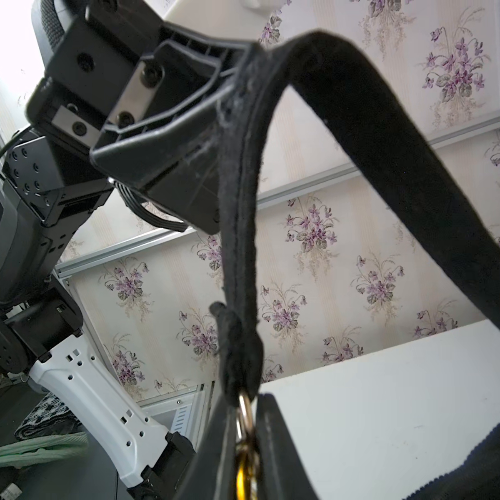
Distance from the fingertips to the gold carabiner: 2.2cm.
